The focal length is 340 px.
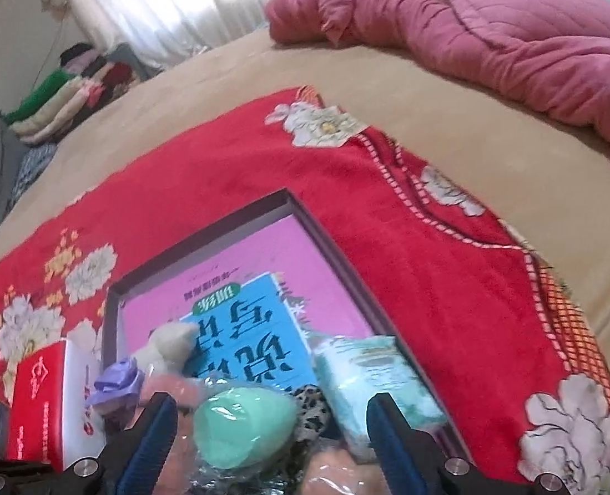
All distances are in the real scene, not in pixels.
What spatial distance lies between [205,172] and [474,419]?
45.5 cm

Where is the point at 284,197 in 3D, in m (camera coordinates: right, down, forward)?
(-0.021, -0.053, 0.358)

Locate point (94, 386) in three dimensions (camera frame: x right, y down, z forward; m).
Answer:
(-0.176, 0.111, 0.229)

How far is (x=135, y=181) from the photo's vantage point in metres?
0.56

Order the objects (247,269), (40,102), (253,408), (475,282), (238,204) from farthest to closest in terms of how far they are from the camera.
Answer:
(40,102), (238,204), (247,269), (475,282), (253,408)

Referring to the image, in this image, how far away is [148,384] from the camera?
21.0cm

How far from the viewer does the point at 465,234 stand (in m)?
0.28

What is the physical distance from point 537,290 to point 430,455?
20.1cm

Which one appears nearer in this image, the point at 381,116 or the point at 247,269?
the point at 247,269

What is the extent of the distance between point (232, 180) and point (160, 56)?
2446 millimetres

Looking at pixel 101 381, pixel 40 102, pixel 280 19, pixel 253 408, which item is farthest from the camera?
pixel 40 102

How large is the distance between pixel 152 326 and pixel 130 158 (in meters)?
0.55

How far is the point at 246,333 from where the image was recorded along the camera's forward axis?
0.900 ft

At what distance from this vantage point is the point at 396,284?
0.850ft

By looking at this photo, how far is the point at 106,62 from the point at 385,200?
259.9cm

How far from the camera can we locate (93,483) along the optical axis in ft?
0.18

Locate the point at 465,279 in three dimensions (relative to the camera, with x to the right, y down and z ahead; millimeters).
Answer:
(126, 21, 249)

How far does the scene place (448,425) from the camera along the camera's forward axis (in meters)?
0.16

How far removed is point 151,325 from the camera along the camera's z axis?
0.31 meters

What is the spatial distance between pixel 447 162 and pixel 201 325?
320 mm

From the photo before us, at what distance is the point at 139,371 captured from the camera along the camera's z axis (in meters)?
0.22

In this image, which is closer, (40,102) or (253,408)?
(253,408)

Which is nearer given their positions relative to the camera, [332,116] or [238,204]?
[238,204]
